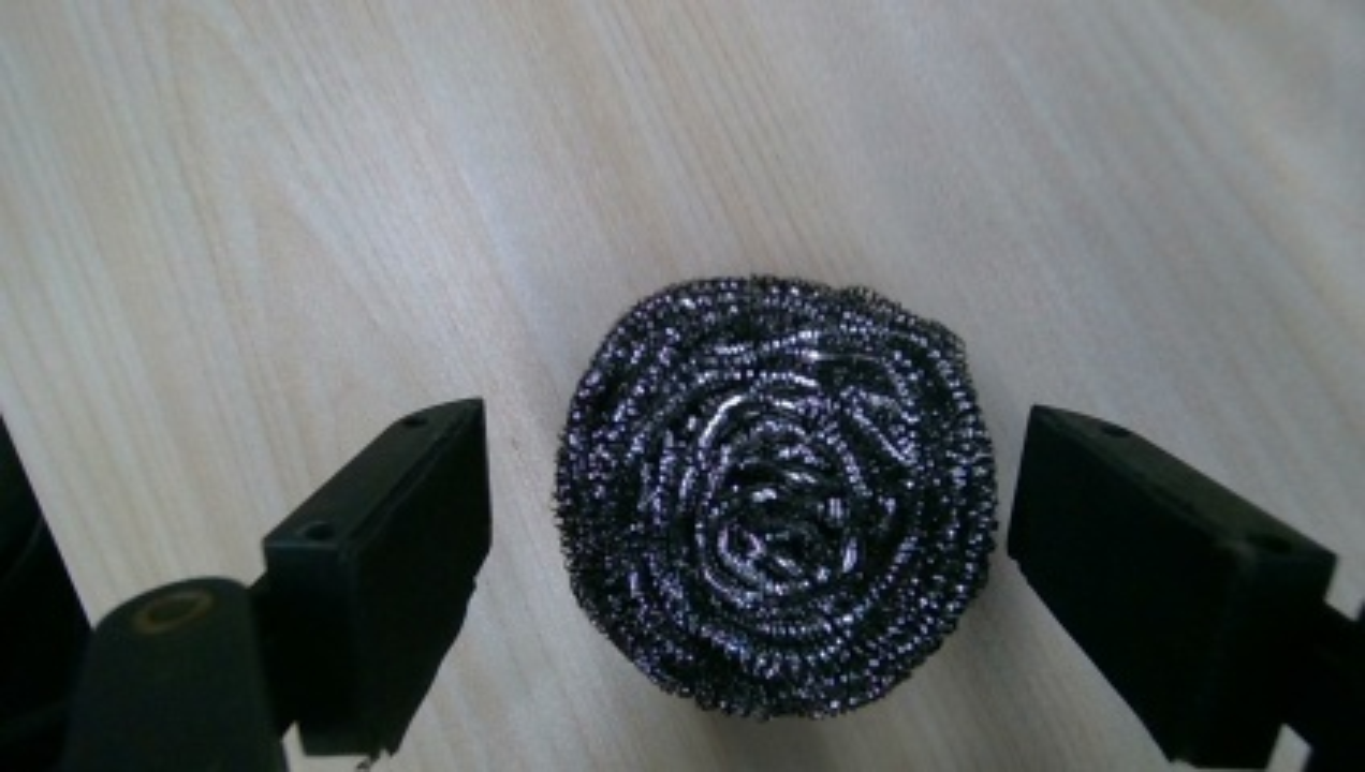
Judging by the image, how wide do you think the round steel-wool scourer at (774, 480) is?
54 mm
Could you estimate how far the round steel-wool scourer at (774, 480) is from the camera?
82 mm
